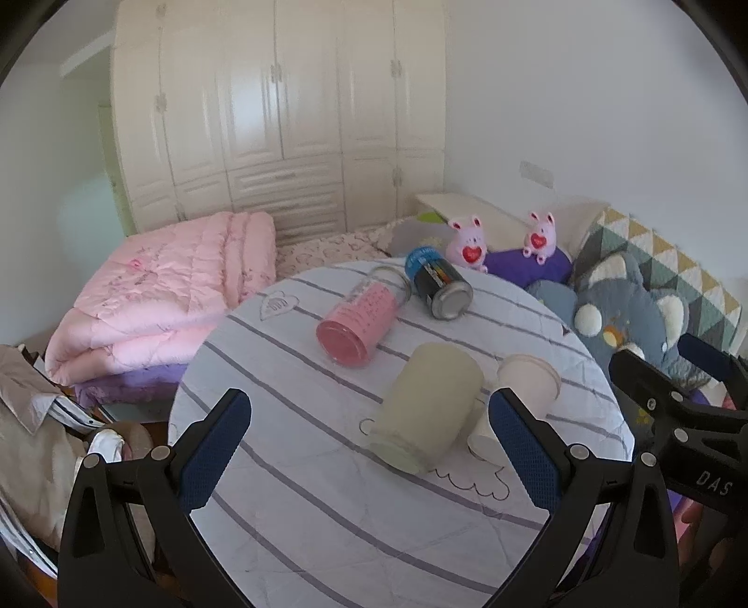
Query: If the camera photo were rotated 360 degrees, which side of the pink tumbler would the white paper cup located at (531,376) appear on: right or left?
Result: Right
Query: If the white paper cup were stacked directly on top of the pink tumbler, which way would the white paper cup have to shift sideways in the image: left or right?
Result: Left
